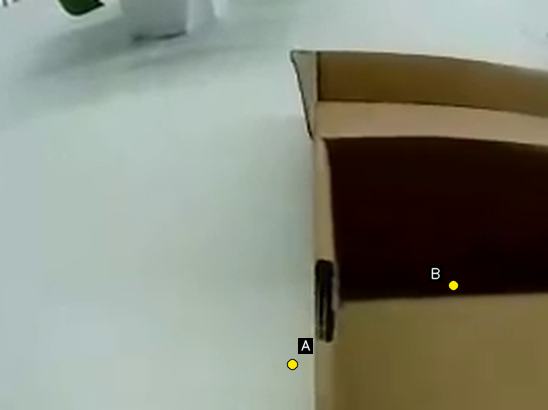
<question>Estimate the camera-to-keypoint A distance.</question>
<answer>about 20 cm</answer>
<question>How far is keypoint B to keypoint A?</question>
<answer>about 10 cm</answer>
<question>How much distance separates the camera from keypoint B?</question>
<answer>about 22 cm</answer>
